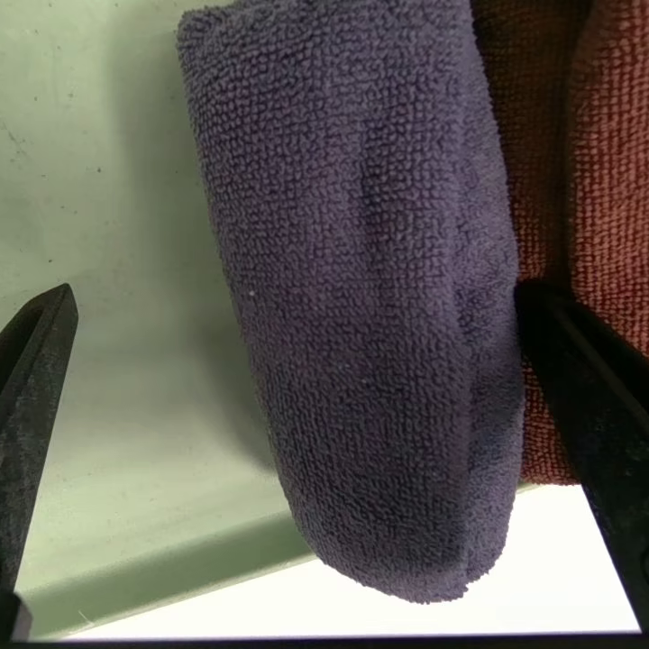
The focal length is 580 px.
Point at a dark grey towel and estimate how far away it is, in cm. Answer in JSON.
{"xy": [356, 177], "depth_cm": 8.6}
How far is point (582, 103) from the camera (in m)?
0.088
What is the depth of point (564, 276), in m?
0.103
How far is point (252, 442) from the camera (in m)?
0.155
